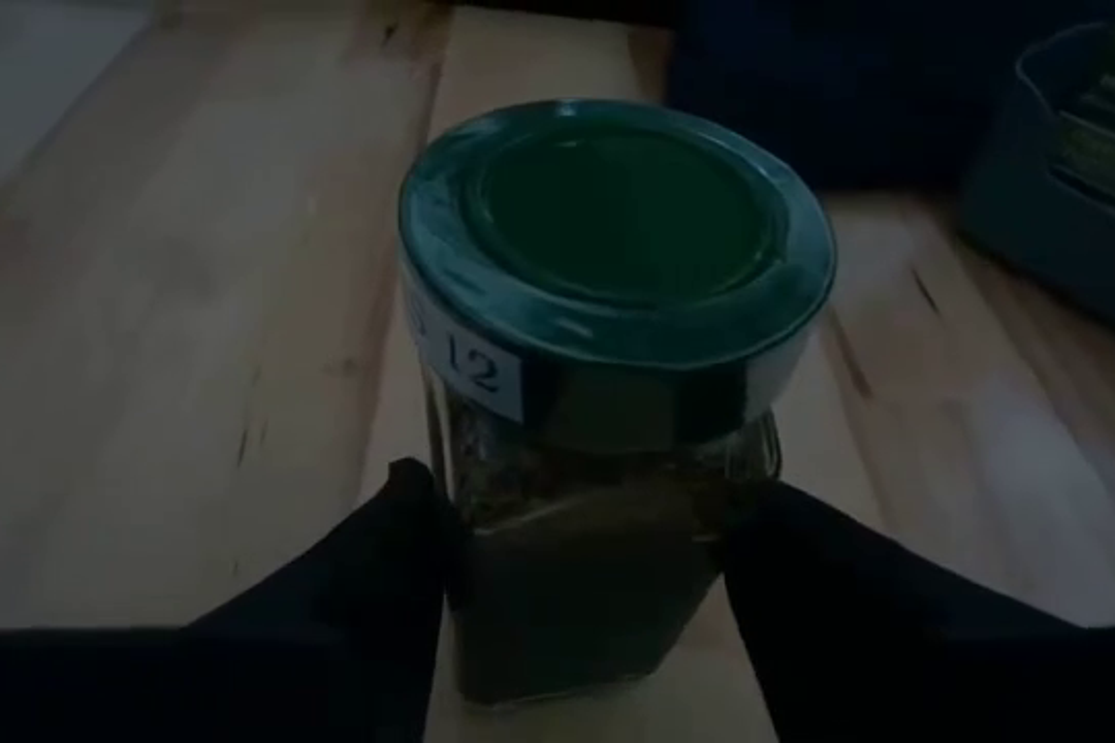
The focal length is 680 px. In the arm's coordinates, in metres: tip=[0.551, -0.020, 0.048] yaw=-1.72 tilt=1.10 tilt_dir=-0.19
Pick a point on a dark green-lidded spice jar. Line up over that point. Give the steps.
Dark green-lidded spice jar: pixel (614, 228)
Going straight down, the gripper lands at: (598, 489)
Offset right in the image ≈ -0.006 m, ignoring height (the point only appears right of the landing spot because of the viewpoint)
Offset up in the image ≈ -0.001 m
Image right, in the arm's axes = (cos(yaw), sin(yaw)) = (cos(-1.72), sin(-1.72)) = (-0.149, -0.989)
Image up, in the arm's axes = (-sin(yaw), cos(yaw)) = (0.989, -0.149)
Move = offset right · image right + offset up · image up = -0.006 · (-0.149, -0.989) + (-0.001) · (0.989, -0.149) = (0.000, 0.006) m
New position = tip + move = (0.551, -0.020) + (0.000, 0.006) = (0.551, -0.014) m
Distance to move = √(0.000² + 0.006²) = 0.006 m
Lined up before the move (within 0.02 m)? 0.006 < 0.02, so yes
